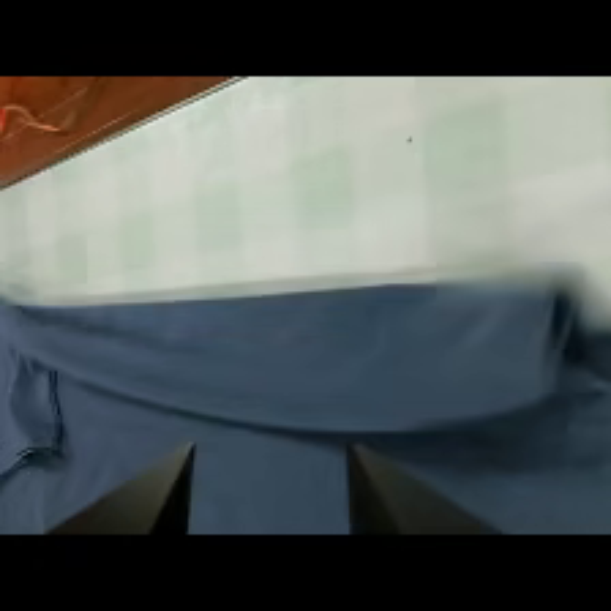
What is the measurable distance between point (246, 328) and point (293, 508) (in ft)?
0.354

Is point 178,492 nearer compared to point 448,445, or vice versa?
point 178,492

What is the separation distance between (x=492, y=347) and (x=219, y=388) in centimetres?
17.1

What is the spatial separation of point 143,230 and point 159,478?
0.955 feet

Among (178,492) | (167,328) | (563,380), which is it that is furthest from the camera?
(167,328)

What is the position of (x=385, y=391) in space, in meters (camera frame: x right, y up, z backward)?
(0.061, -0.026, -0.316)

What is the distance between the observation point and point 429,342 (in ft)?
0.984

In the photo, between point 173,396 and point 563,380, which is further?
point 173,396

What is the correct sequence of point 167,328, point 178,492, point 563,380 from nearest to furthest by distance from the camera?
point 178,492, point 563,380, point 167,328

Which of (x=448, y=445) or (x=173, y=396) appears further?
(x=173, y=396)

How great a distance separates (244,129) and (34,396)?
294 mm

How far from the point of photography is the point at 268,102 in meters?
0.354

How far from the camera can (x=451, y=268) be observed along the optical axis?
0.291 meters

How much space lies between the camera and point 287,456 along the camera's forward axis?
358 millimetres

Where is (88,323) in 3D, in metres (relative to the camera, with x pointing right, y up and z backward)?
(-0.132, 0.012, -0.468)

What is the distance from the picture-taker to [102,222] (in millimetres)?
452

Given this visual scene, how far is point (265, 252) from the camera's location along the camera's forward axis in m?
0.360

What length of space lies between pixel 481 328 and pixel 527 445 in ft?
0.181

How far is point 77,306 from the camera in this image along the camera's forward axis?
47.4cm

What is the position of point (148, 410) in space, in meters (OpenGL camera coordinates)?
(-0.081, -0.049, -0.433)

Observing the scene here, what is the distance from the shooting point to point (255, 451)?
1.226 ft

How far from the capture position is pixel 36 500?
53.2 centimetres

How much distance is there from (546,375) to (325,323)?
0.375ft
